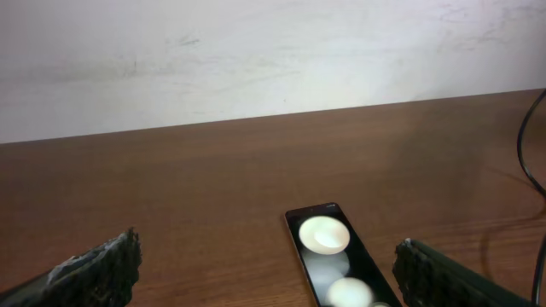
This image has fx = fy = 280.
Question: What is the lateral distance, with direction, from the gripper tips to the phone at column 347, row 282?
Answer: right: 7.0 cm

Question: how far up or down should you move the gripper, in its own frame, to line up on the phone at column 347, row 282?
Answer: down: 15.0 cm

